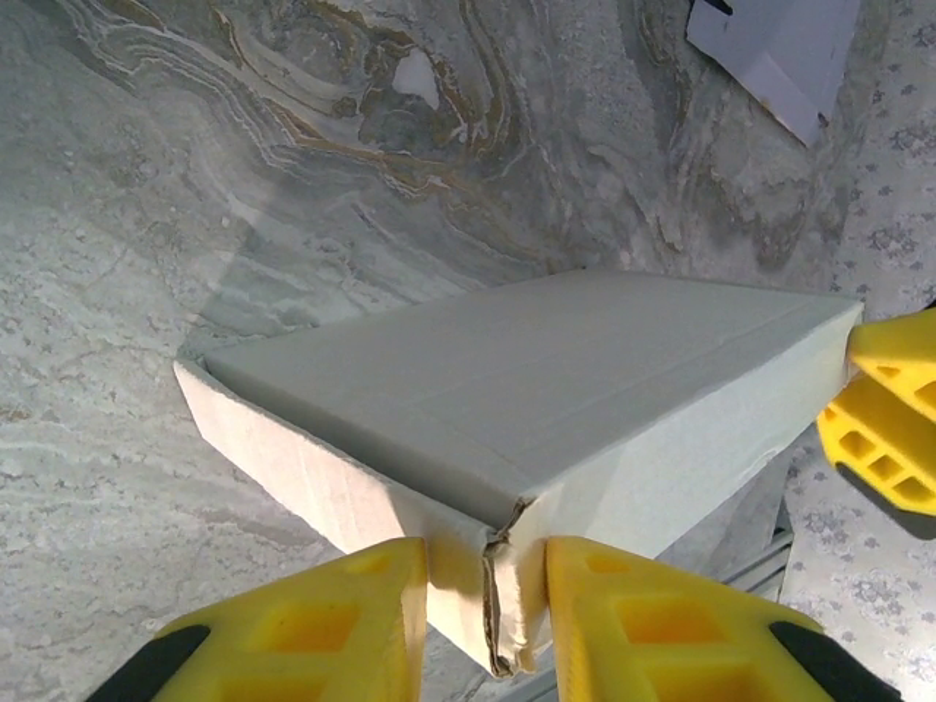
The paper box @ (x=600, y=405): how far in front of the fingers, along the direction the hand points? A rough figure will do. around 3 centimeters
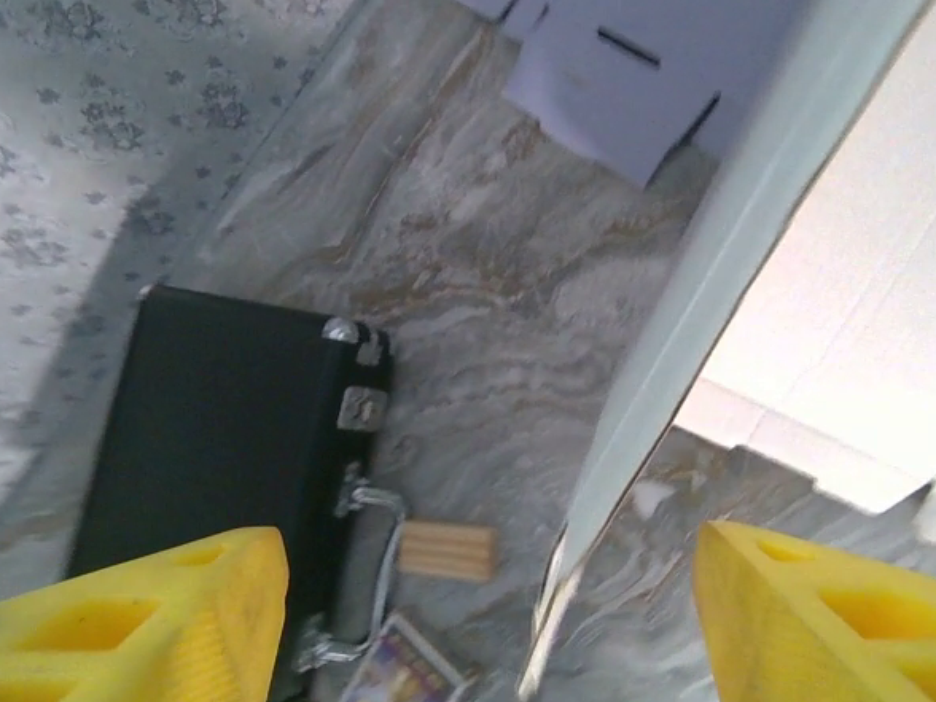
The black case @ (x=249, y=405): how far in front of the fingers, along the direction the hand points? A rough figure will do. around 26 centimeters
